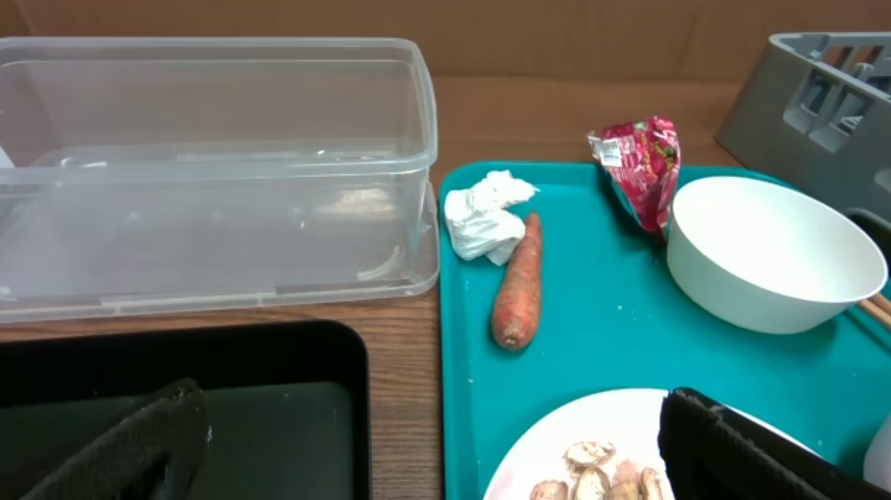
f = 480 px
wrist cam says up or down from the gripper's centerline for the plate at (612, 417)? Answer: Go down to aim at the plate.
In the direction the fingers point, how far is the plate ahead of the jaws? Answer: The plate is 10 cm ahead.
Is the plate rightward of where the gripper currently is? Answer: Yes
